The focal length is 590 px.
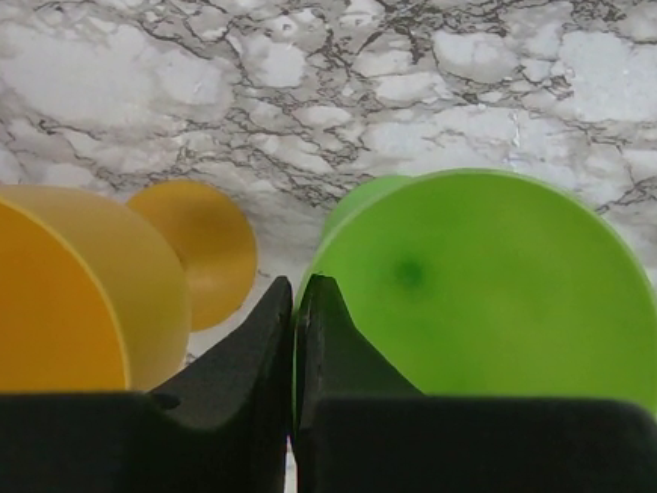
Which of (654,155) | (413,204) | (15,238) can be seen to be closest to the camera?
(15,238)

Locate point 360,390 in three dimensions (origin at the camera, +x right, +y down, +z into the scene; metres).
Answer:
(0.004, 0.019, 0.079)

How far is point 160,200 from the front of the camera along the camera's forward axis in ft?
0.932

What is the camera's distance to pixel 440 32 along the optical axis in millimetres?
270

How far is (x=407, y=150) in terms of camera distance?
0.913 ft

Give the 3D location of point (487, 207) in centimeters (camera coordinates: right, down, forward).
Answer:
(4.5, -1.1, 16.8)

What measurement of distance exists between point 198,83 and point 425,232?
0.148 metres

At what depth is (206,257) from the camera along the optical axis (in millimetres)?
287

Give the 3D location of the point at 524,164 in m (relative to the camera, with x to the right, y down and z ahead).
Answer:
(0.093, -0.039, 0.277)

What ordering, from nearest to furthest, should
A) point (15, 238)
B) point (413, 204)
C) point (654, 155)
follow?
point (15, 238) → point (413, 204) → point (654, 155)

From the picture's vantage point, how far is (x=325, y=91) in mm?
276

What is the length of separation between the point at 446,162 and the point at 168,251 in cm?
15.0

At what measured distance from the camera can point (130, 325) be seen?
129 millimetres

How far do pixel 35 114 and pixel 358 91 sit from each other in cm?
15.7

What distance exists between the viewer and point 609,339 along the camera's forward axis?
0.146 metres

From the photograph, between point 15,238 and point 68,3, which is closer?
point 15,238

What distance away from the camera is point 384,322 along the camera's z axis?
0.653 feet

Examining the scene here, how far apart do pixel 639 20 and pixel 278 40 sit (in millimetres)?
168

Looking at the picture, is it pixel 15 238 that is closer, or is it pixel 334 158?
pixel 15 238

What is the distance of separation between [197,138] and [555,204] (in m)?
0.183

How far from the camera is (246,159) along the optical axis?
0.282 m

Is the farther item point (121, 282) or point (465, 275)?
point (465, 275)

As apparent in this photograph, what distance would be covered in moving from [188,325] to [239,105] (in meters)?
0.134
